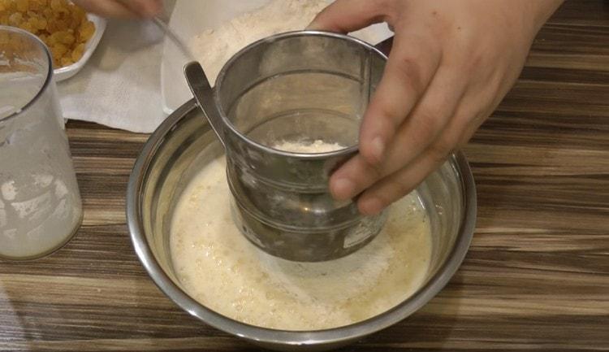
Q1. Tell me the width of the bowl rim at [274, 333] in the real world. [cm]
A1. about 22.0 cm

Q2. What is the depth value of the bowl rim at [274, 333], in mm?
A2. about 744 mm

